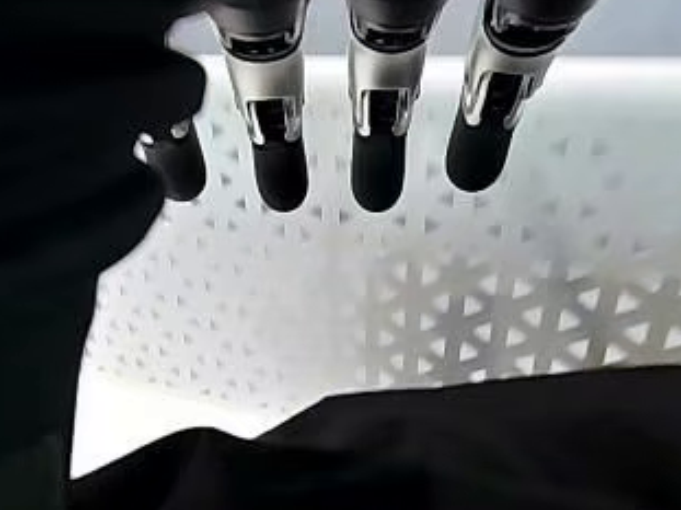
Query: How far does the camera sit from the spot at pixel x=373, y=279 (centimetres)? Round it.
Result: 29 cm
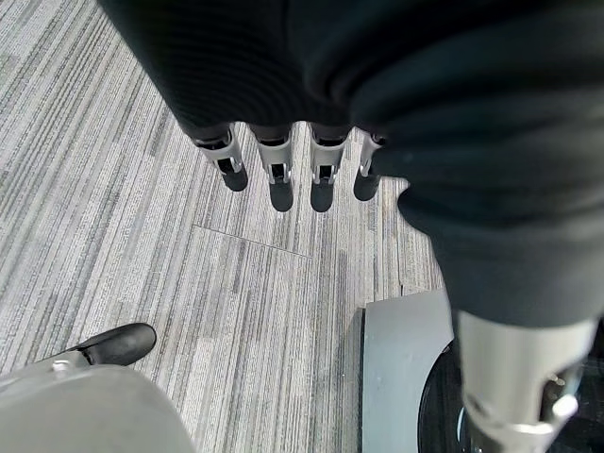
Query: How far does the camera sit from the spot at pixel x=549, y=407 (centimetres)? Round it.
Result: 8 cm
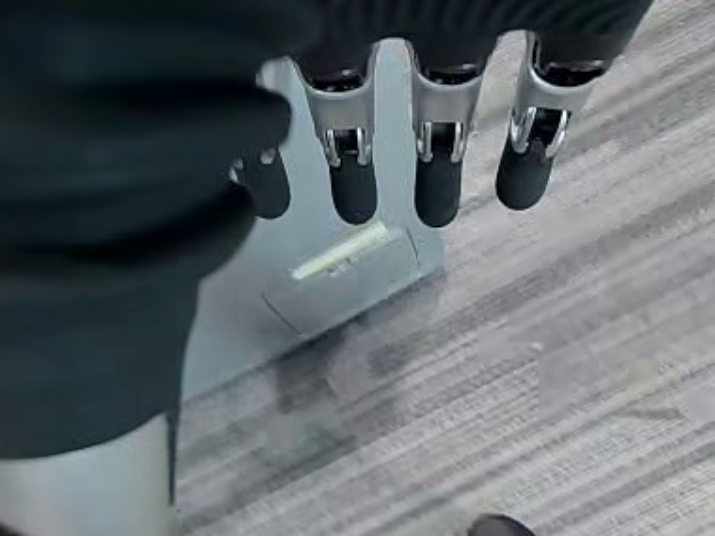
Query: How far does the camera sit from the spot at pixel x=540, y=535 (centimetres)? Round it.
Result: 49 cm
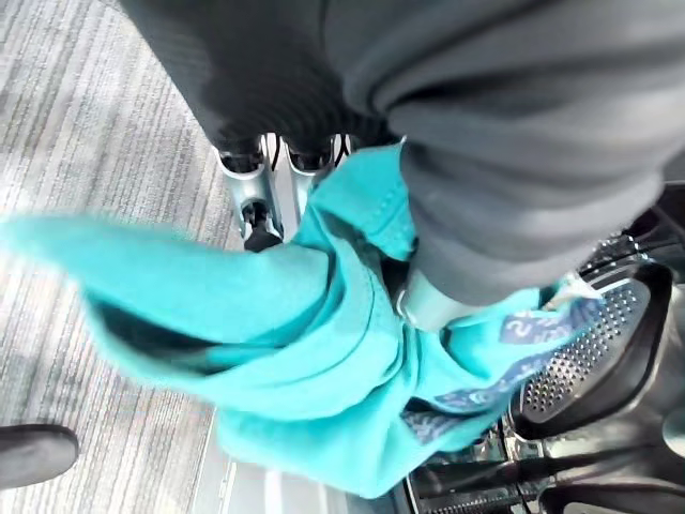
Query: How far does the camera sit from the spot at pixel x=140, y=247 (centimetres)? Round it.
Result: 8 cm
